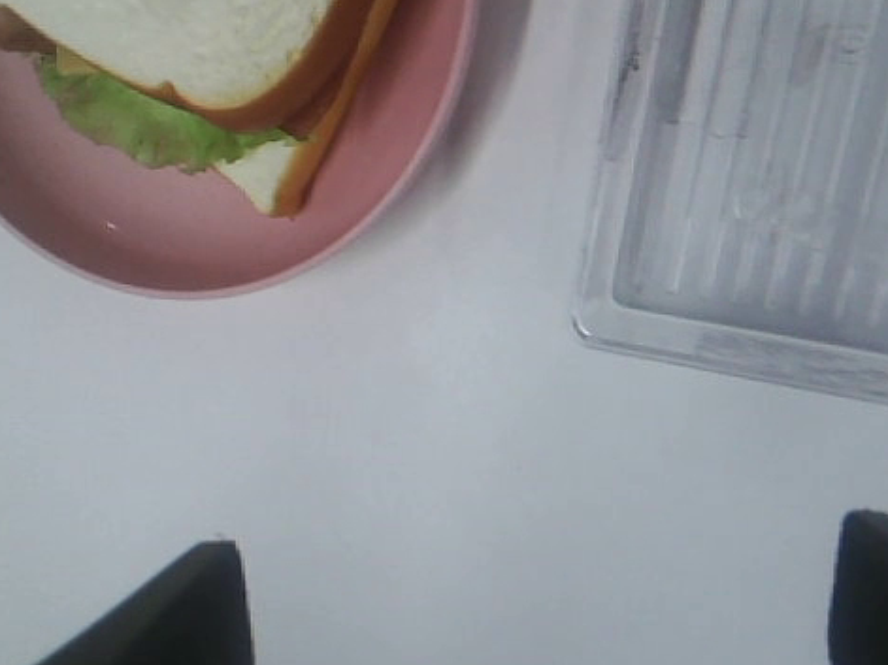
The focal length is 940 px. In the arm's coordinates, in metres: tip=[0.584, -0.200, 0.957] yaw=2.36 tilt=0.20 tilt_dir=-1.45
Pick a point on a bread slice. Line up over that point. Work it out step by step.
Bread slice: at (227, 25)
Going straight down, the gripper lands at: (605, 299)
Gap right in the picture ~ -0.108 m
Gap up in the picture ~ 0.083 m
Picture right, in the arm's axes = (cos(yaw), sin(yaw)) = (cos(2.36), sin(2.36)) = (-0.710, 0.704)
Picture up, in the arm's axes = (-sin(yaw), cos(yaw)) = (-0.704, -0.710)
Move = gap right * picture right + gap up * picture up = -0.108 * (-0.710, 0.704) + 0.083 * (-0.704, -0.710) = (0.018, -0.135) m
Target = tip + move = (0.584, -0.200) + (0.018, -0.135) = (0.602, -0.335) m
Distance to move = sqrt(0.018**2 + (-0.135)**2) = 0.136 m
Lined up to begin with (within 0.02 m)? 0.136 >= 0.02, so no
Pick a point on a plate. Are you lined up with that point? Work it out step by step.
Plate: at (148, 232)
Going straight down, the gripper lands at: (605, 299)
Gap right in the picture ~ -0.163 m
Gap up in the picture ~ 0.018 m
Picture right, in the arm's axes = (cos(yaw), sin(yaw)) = (cos(2.36), sin(2.36)) = (-0.710, 0.704)
Picture up, in the arm's axes = (-sin(yaw), cos(yaw)) = (-0.704, -0.710)
Move = gap right * picture right + gap up * picture up = -0.163 * (-0.710, 0.704) + 0.018 * (-0.704, -0.710) = (0.103, -0.128) m
Target = tip + move = (0.584, -0.200) + (0.103, -0.128) = (0.687, -0.328) m
Distance to move = sqrt(0.103**2 + (-0.128)**2) = 0.164 m
Lined up (within 0.02 m)? 0.164 >= 0.02, so no
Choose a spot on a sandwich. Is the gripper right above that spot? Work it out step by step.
Sandwich: at (197, 53)
Going straight down, the gripper lands at: (605, 299)
Gap right in the picture ~ -0.117 m
Gap up in the picture ~ 0.075 m
Picture right, in the arm's axes = (cos(yaw), sin(yaw)) = (cos(2.36), sin(2.36)) = (-0.710, 0.704)
Picture up, in the arm's axes = (-sin(yaw), cos(yaw)) = (-0.704, -0.710)
Move = gap right * picture right + gap up * picture up = -0.117 * (-0.710, 0.704) + 0.075 * (-0.704, -0.710) = (0.030, -0.136) m
Target = tip + move = (0.584, -0.200) + (0.030, -0.136) = (0.614, -0.336) m
Distance to move = sqrt(0.030**2 + (-0.136)**2) = 0.139 m
Lined up (within 0.02 m)? 0.139 >= 0.02, so no
